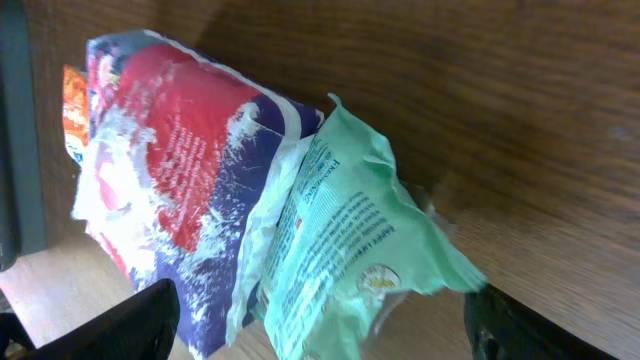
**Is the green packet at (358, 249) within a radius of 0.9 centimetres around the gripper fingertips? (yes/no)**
No

